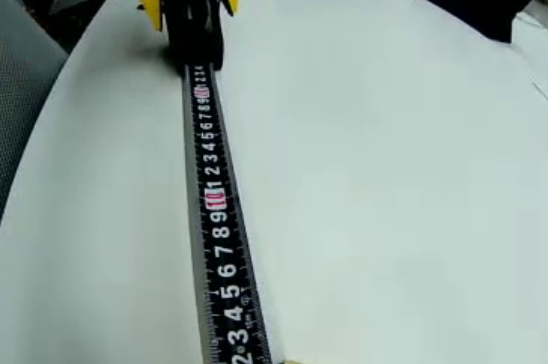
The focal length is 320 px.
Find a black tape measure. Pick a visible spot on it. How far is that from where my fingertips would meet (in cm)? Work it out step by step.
Where the fingertips would meet: at (249, 362), depth ≈ 12.5 cm
Black tape measure: at (238, 358), depth ≈ 11.6 cm
Ahead = object depth - fingertip depth = 11.6 - 12.5 = -0.9 cm
Right of the fingertips ≈ -0.4 cm
Down from the fingertips ≈ -0.6 cm
Straight-line distance = √(ahead² + right² + down²) = √((-0.9)² + (-0.4)² + (-0.6)²) = 1.2 cm
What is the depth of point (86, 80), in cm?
26.8
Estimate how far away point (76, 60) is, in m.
0.300
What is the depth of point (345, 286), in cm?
14.5
